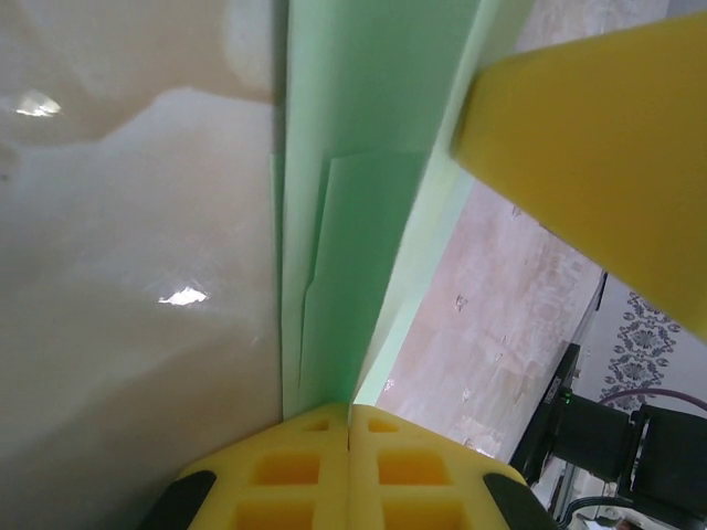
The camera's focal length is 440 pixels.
the green paper @ (x=355, y=166) depth (from camera) (mm): 71
the spot at (x=615, y=331) depth (from camera) (mm): 651
the spot at (x=430, y=470) depth (from camera) (mm): 72
the spot at (x=250, y=211) depth (from camera) (mm): 65
